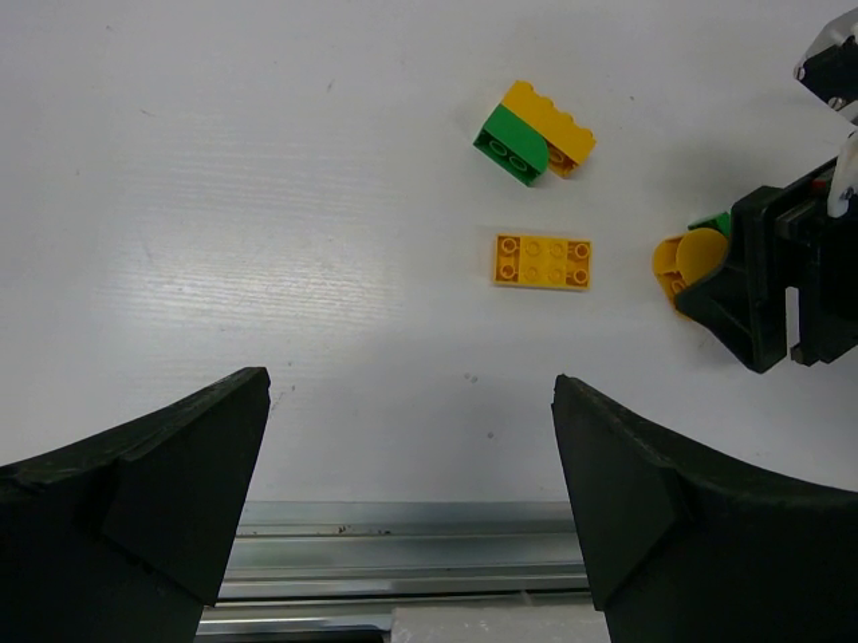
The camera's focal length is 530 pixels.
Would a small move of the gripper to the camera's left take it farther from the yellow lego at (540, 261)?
yes
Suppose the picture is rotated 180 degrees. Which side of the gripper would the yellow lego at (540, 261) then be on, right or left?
left
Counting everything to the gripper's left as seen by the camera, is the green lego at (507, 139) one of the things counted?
no
